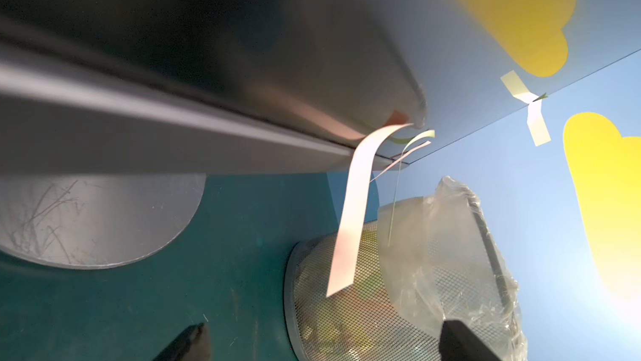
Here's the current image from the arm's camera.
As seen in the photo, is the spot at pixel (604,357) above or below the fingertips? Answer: below
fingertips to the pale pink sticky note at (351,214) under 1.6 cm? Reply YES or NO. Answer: NO
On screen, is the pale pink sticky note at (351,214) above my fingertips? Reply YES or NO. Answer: YES
